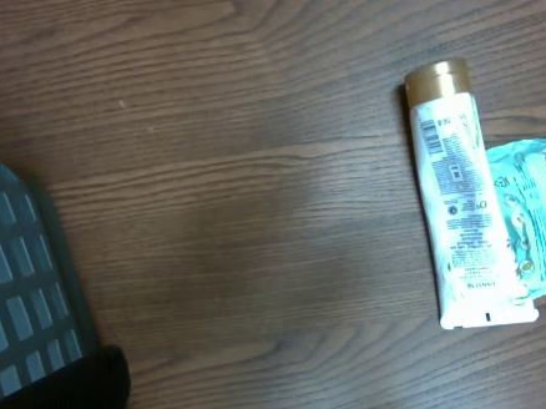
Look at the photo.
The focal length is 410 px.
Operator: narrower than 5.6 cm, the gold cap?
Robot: Yes.
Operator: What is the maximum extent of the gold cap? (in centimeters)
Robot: It comes to about 4.6 cm.
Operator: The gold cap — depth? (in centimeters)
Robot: The camera is 29.3 cm from the gold cap.
